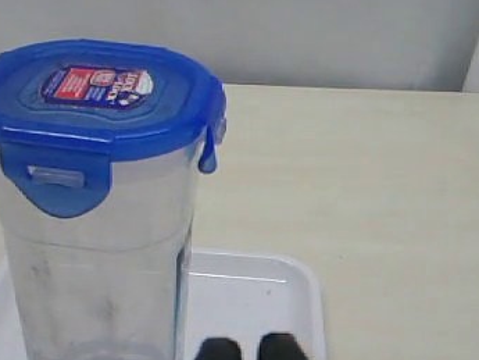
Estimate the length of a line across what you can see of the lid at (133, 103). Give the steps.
True size ≈ 8.0 cm
Opposite edges: (0, 147), (215, 77)
Size in pixels = sqrt((215 - 0)^2 + (147 - 77)^2) = 226 px
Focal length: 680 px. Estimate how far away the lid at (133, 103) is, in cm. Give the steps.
Depth = focal length * true size / size in pixels = 680 * 8.0 / 226 = 24.1 cm
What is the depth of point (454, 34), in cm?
70.2
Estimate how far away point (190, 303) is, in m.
0.417
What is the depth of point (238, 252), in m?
0.450
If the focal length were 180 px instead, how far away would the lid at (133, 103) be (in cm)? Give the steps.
Depth = focal length * true size / size in pixels = 180 * 8.0 / 226 = 6.4 cm
